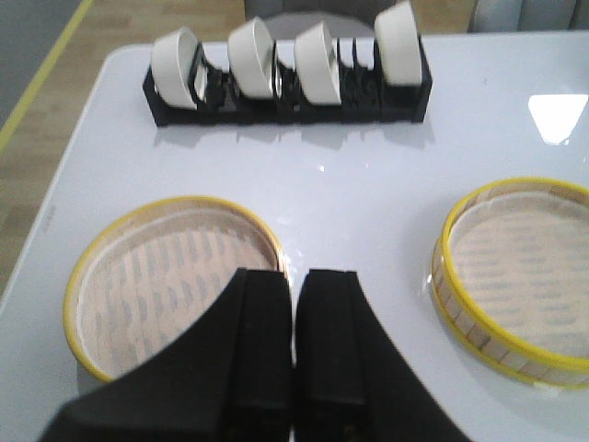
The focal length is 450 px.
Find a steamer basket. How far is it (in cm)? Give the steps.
Location: (510, 261)
Edges: (510, 180), (510, 375)
Span in the image = 375 - 180 = 195 px
Actual span ≈ 20.9 cm
Distance = focal length * actual span / span in the image = 450 * 20.9 / 195 = 48.2 cm
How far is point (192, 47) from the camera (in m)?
0.672
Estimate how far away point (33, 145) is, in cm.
181.3
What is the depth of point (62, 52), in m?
2.257
